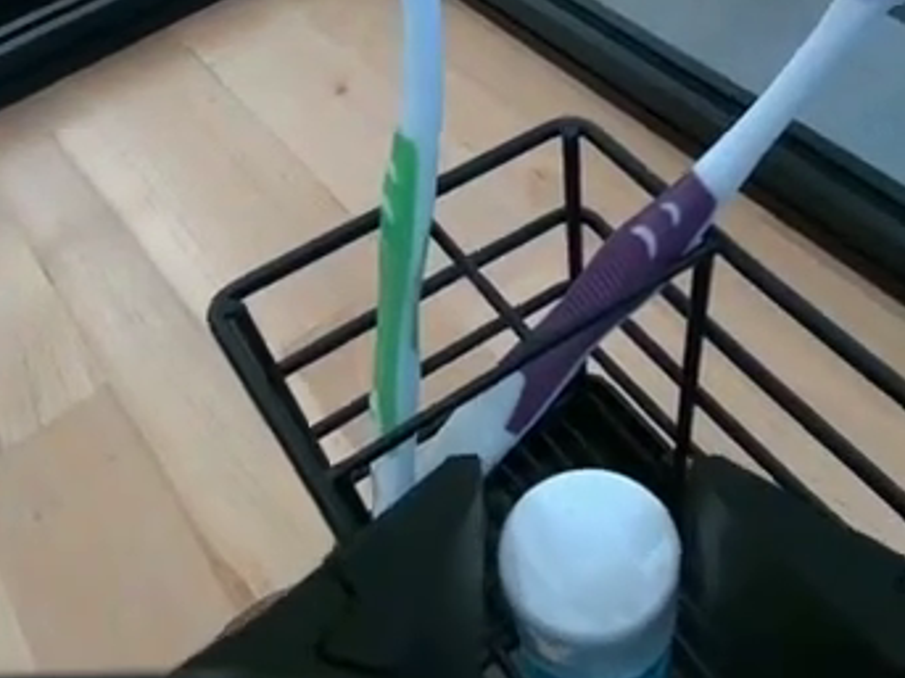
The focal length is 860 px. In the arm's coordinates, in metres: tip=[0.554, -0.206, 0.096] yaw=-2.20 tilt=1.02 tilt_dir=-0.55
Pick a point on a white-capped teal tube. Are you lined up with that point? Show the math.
White-capped teal tube: at (587, 631)
Going straight down, the gripper lands at: (598, 493)
Gap right in the picture ≈ -0.003 m
Gap up in the picture ≈ -0.017 m
Picture right, in the arm's axes = (cos(yaw), sin(yaw)) = (cos(-2.20), sin(-2.20)) = (-0.589, -0.808)
Picture up, in the arm's axes = (-sin(yaw), cos(yaw)) = (0.808, -0.589)
Move = gap right × picture right + gap up × picture up = -0.003 × (-0.589, -0.808) + (-0.017) × (0.808, -0.589) = (-0.012, 0.012) m
Target = tip + move = (0.554, -0.206) + (-0.012, 0.012) = (0.542, -0.194) m
Distance to move = √((-0.012)² + 0.012²) = 0.017 m
Lined up (within 0.02 m)? 0.017 < 0.02, so yes
